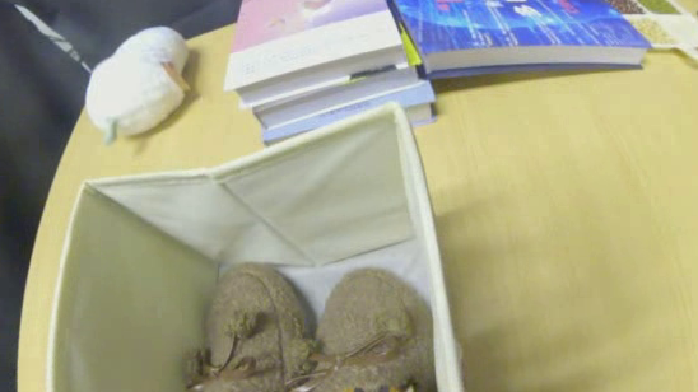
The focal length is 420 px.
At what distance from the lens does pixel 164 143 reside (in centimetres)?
49.2

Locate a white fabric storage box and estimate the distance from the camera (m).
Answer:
[117,303], 0.220 m

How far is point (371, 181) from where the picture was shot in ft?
0.751

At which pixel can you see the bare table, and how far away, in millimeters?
(671, 278), 267 millimeters

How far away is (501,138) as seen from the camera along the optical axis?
1.224 ft

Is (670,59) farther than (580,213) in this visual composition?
Yes

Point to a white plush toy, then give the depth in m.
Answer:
(136, 80), 0.436 m

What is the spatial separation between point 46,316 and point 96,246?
371 millimetres

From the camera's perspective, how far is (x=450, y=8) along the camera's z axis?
0.397m

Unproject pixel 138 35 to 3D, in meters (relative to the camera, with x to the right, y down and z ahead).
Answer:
(-0.290, -0.262, 0.485)

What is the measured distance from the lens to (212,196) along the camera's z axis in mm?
222

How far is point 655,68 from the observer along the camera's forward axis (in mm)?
373

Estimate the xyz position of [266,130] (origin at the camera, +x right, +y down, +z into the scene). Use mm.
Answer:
(-79, -74, 395)

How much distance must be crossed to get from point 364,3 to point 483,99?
0.164 meters

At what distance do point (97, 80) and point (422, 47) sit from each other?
15.19 inches

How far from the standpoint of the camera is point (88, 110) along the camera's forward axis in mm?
447

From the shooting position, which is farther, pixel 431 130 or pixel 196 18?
pixel 196 18

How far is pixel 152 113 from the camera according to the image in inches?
18.37

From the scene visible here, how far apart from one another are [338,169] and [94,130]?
538 mm

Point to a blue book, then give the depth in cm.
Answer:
(519, 23), 37.5 cm
